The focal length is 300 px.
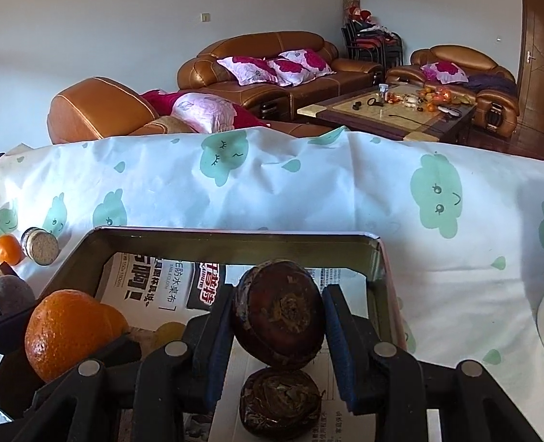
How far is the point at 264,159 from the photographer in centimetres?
23.3

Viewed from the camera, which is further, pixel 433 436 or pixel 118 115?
pixel 118 115

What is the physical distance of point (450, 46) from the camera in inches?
106.98

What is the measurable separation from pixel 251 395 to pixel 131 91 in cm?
132.1

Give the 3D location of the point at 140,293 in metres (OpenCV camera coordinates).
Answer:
(-0.094, 0.052, 0.192)

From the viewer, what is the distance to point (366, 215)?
0.21 metres

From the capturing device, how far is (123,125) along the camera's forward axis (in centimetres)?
101.6

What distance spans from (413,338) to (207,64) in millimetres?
2555

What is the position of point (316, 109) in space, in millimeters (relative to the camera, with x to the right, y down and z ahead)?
(247, -629, 1574)

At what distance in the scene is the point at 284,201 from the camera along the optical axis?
218mm

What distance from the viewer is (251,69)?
212.1 centimetres

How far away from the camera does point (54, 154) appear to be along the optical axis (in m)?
0.29

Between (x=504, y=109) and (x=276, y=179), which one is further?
(x=504, y=109)

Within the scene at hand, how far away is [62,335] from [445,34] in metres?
4.39

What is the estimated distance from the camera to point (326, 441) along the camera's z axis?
0.11 meters

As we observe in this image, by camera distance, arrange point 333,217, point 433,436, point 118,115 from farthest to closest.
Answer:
point 118,115 → point 333,217 → point 433,436

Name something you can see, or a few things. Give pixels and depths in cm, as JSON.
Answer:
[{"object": "dark brown round fruit", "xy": [280, 317], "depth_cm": 10.2}, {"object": "tray", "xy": [225, 238], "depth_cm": 18.1}]

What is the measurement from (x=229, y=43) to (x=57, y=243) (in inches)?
106.73
